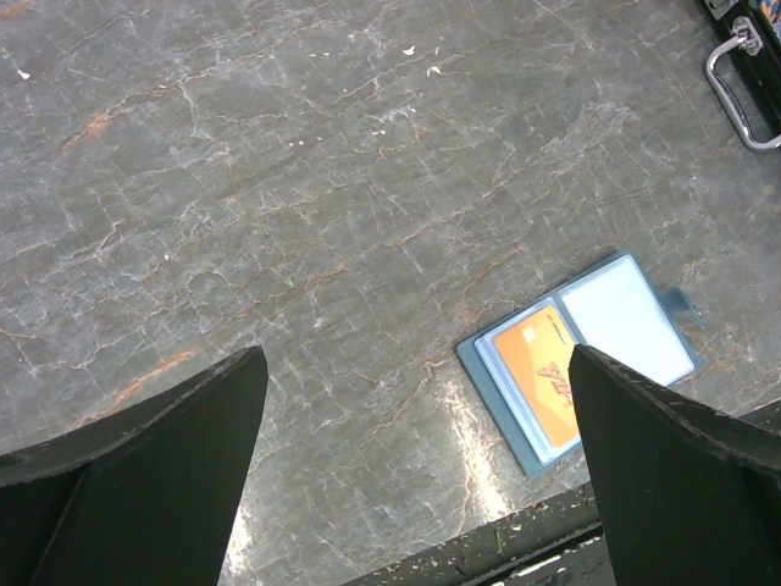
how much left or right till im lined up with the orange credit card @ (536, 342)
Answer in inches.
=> right by 3.2 inches
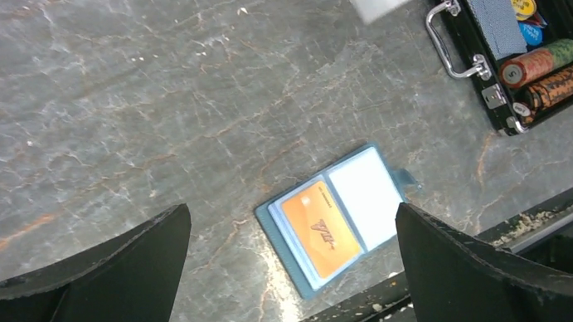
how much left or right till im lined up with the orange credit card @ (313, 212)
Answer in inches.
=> right by 0.7 inches
